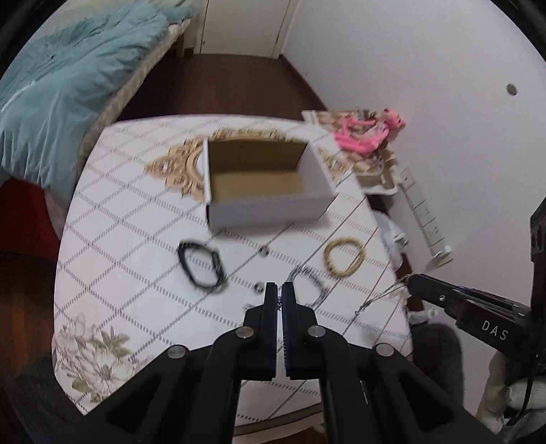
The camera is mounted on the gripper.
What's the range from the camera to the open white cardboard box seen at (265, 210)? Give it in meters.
0.294 meters or so.
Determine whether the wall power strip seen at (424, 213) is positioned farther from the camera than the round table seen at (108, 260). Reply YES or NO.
YES
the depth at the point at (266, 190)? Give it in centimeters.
Roughly 36.6 centimeters.
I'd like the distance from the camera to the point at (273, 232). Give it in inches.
Around 13.0 inches.
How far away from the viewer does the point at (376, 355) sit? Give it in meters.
About 0.061 meters from the camera.
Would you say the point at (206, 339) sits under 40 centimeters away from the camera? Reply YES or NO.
YES
